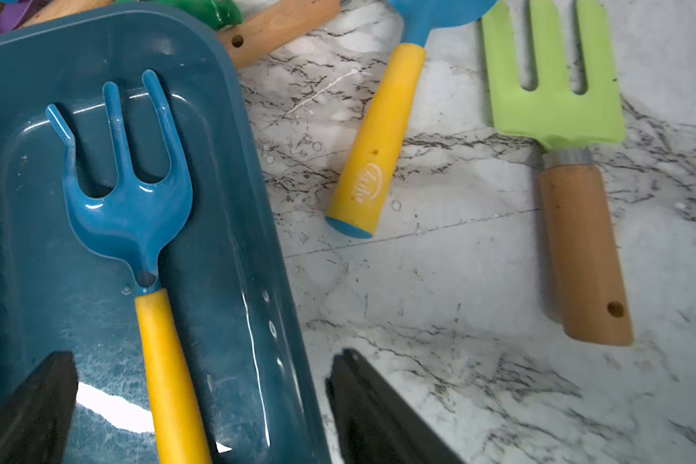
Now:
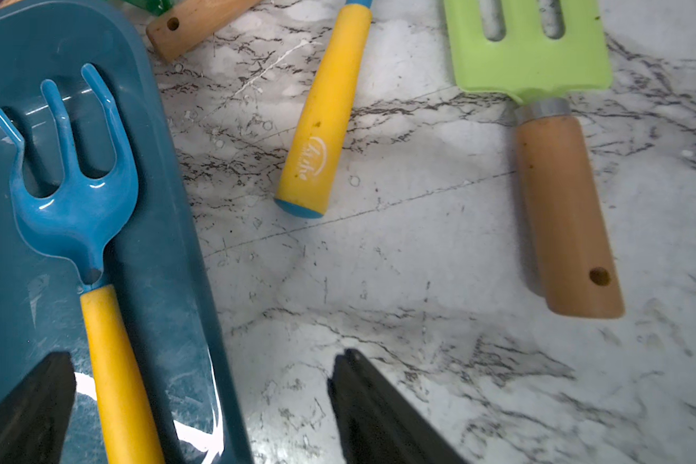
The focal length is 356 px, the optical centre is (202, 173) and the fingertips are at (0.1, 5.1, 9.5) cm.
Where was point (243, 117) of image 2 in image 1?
[294, 136]
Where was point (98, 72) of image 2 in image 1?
[158, 78]
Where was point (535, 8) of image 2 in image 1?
[562, 64]
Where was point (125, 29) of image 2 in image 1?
[211, 43]
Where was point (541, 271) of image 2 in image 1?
[559, 300]
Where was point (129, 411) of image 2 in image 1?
[183, 412]
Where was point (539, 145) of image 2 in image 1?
[566, 189]
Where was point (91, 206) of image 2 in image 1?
[145, 210]
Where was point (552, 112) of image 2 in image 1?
[578, 161]
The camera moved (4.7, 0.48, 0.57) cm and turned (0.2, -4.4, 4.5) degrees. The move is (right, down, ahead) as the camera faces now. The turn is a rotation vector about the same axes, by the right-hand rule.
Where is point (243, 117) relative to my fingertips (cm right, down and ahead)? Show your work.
Same point in image 1: (294, 136)
Lens distortion: small
Without the rotation = (294, 136) rotated by (-0.2, 4.4, -4.5) degrees = (320, 128)
Disparity in x = 320 − 243 = 77 px
Pixels from centre = 320 − 202 = 118 px
Depth = (focal length × move right − pixels from centre × move ahead) / disparity = (356 × 4.7 − 118 × 0.57) / 77 = (1673.2 − 67.26) / 77 = 1605.94 / 77 = 20.9 cm
Right of the camera ≈ 2.4 cm
Down from the camera ≈ -3.1 cm
Offset = (right, down, depth) − fingertips = (2.4, -3.1, 20.9) − (0.1, 5.1, 9.5) = (2.3, -8.2, 11.4) cm
Is that point where the fingertips would close? no
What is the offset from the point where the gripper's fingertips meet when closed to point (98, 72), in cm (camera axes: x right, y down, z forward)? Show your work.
Same point in image 1: (158, 78)
Lens distortion: small
Without the rotation = (158, 78) rotated by (-0.2, 4.4, -4.5) degrees = (178, 83)
Disparity in x = 178 − 98 = 80 px
Pixels from centre = 178 − 202 = -24 px
Depth = (focal length × move right − pixels from centre × move ahead) / disparity = (356 × 4.7 − (-24) × 0.57) / 80 = (1673.2 − (-13.68)) / 80 = 1686.88 / 80 = 21.1 cm
Right of the camera ≈ -6.1 cm
Down from the camera ≈ -5.6 cm
Offset = (right, down, depth) − fingertips = (-6.1, -5.6, 21.1) − (0.1, 5.1, 9.5) = (-6.2, -10.7, 11.6) cm
Is that point where the fingertips would close? no
